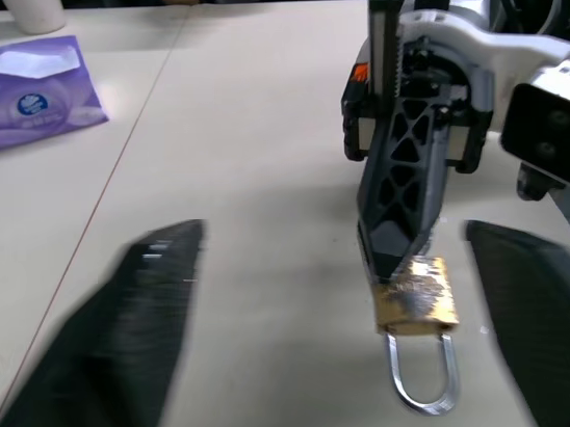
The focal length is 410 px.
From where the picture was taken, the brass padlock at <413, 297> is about 12.3 cm away.
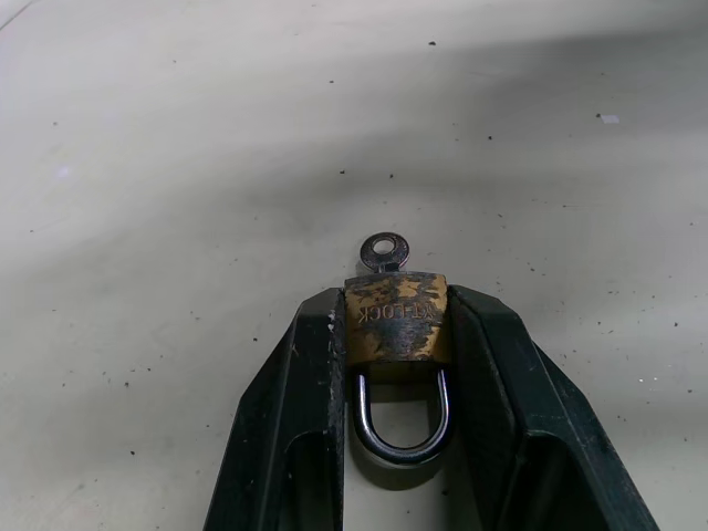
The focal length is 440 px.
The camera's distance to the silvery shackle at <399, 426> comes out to 8.3 cm.
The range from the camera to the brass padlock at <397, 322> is 8.7 cm.
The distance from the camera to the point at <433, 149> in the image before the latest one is 14.3 cm.
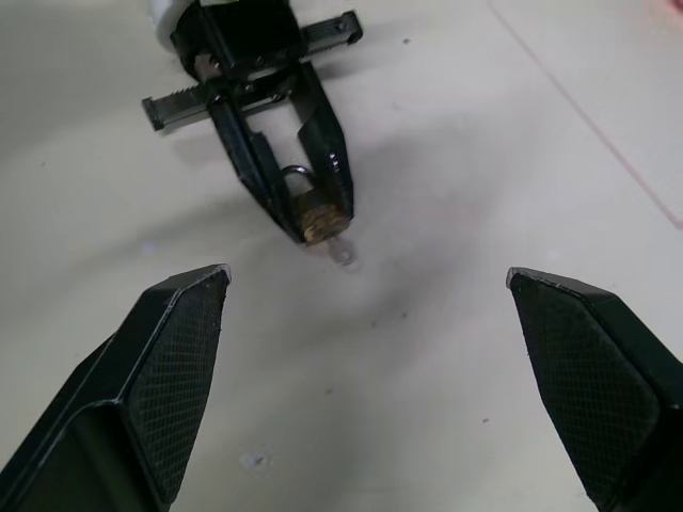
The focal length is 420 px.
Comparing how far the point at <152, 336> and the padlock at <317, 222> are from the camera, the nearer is the point at <152, 336>.
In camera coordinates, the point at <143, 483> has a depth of 6.3 cm.
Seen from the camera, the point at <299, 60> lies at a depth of 19.4 cm.
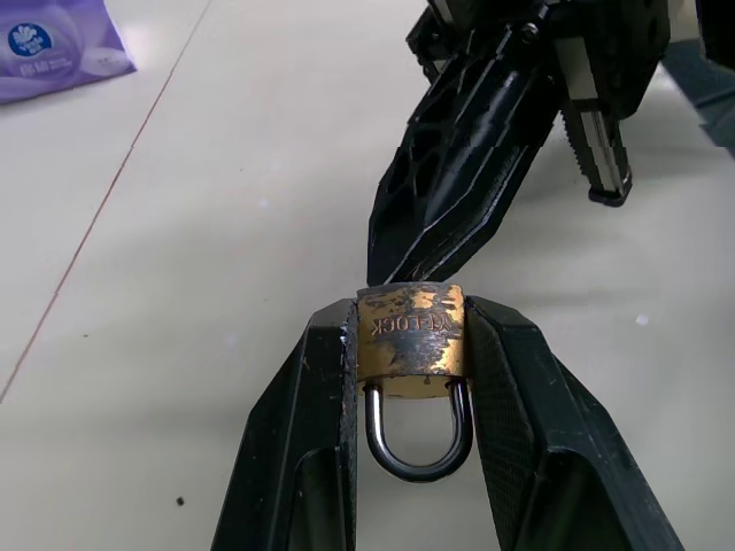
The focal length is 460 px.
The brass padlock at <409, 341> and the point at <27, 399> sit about 19.3 cm from each other.
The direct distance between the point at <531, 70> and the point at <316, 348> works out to 8.6 cm.
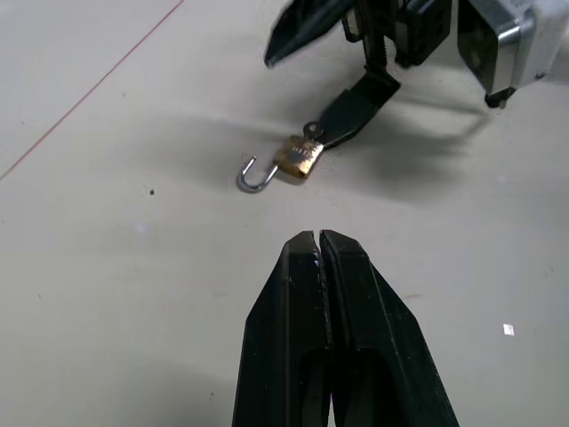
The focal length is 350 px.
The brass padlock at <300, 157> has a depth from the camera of 20.5 cm.
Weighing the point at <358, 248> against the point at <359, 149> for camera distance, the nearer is the point at <358, 248>.
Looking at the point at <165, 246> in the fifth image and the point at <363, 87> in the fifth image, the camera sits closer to the point at <165, 246> in the fifth image.
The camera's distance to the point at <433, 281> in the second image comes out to 9.3 cm.
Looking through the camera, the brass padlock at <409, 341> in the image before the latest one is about 8.8 cm away.
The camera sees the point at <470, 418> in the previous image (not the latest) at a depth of 8.9 cm.
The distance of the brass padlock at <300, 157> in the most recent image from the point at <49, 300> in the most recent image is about 14.8 cm.
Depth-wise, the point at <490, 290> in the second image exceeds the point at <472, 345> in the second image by 2.5 cm.
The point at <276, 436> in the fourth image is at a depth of 6.1 cm.
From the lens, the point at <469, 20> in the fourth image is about 11.5 cm away.
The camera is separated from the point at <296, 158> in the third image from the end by 21.1 cm.
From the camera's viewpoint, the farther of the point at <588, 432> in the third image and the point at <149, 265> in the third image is the point at <149, 265> in the third image.
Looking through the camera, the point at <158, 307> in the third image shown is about 7.1 cm away.
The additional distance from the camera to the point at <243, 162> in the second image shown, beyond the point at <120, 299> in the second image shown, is 2.8 cm.
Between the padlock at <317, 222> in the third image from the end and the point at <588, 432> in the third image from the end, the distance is 14.0 cm.
